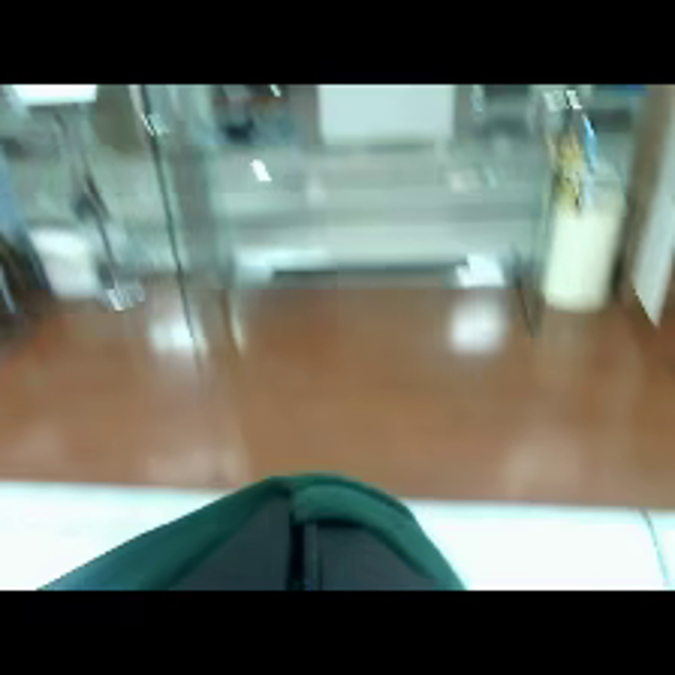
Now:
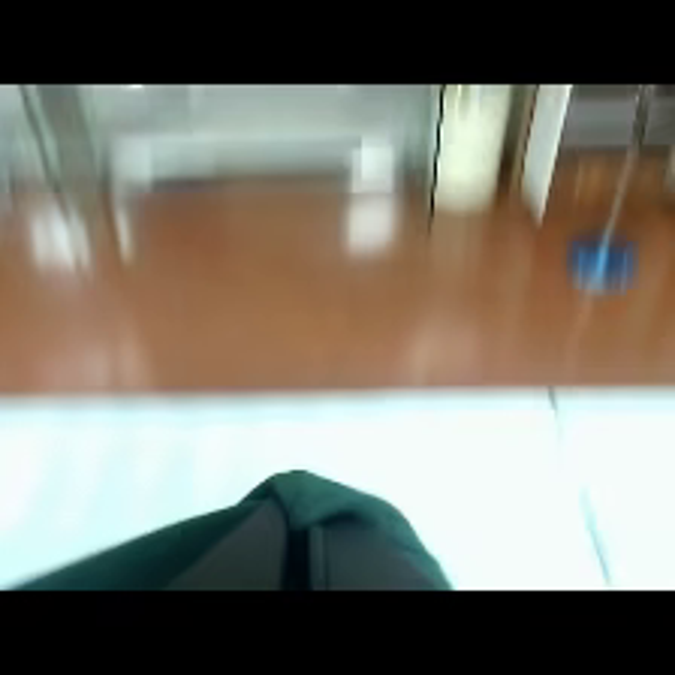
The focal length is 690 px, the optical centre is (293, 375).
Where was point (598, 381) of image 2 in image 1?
out of view
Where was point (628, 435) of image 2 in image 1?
out of view
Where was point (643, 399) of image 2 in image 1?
out of view
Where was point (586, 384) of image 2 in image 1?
out of view
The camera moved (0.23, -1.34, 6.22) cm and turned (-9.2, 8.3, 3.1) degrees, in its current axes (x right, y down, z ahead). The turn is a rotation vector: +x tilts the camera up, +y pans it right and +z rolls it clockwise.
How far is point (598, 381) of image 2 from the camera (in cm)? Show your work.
Same point in image 1: out of view, so can't triangulate
Estimated depth ≈ 88.3 cm
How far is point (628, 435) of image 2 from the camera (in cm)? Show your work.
Same point in image 1: out of view, so can't triangulate
Estimated depth ≈ 82.5 cm
